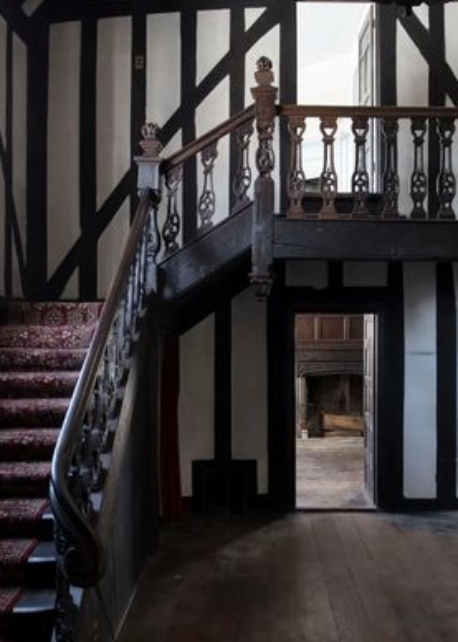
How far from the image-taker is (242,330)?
703cm

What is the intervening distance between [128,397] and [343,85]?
7.74m

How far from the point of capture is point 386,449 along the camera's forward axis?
703 cm

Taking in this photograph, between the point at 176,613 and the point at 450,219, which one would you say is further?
the point at 450,219

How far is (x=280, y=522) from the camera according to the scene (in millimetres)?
6639

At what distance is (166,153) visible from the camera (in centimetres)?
718

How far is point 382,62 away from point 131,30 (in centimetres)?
243

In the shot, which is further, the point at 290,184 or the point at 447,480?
the point at 447,480

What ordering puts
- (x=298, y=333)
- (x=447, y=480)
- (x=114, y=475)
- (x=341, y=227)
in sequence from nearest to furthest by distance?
1. (x=114, y=475)
2. (x=341, y=227)
3. (x=447, y=480)
4. (x=298, y=333)

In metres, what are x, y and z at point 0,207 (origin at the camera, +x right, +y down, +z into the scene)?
(-1.93, -0.96, 6.38)

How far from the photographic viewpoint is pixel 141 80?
281 inches

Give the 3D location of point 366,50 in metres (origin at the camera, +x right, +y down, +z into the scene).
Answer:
(1.40, -2.76, 7.49)

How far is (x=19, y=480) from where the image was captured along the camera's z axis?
14.1ft

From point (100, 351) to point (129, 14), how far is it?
450 cm

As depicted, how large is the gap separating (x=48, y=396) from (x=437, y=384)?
373 centimetres

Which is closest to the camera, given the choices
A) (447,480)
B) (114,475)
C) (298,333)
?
(114,475)

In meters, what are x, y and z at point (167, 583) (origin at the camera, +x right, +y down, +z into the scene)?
(-0.40, 1.71, 5.12)

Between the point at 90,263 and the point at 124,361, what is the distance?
8.34 ft

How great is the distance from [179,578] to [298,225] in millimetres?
2549

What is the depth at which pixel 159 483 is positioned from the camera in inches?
258

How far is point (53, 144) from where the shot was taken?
23.4 ft

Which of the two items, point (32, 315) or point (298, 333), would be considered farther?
point (298, 333)

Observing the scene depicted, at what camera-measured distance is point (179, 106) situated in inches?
281
